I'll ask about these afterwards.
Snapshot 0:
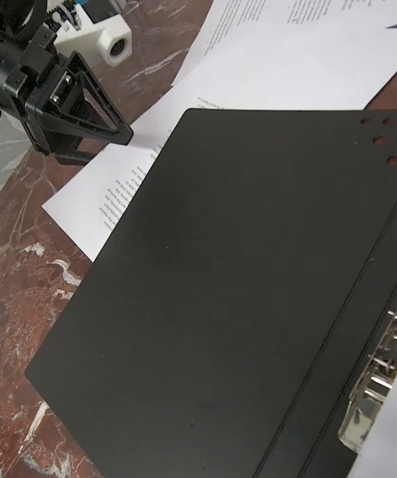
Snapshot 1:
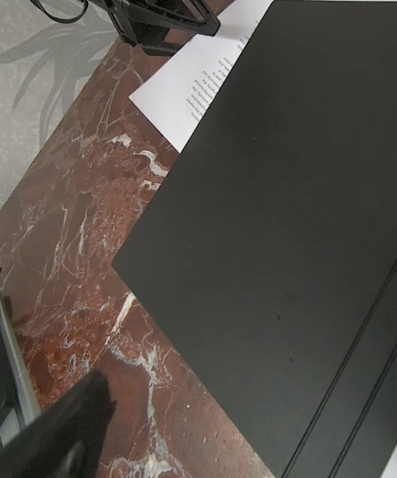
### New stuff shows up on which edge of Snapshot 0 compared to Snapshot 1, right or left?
right

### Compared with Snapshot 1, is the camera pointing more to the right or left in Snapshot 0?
right

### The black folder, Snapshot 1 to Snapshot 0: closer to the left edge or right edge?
left edge

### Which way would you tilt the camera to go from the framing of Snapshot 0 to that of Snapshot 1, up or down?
down

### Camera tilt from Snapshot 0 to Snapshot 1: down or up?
down

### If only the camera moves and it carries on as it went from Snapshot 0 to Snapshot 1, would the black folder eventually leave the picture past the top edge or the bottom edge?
the top edge

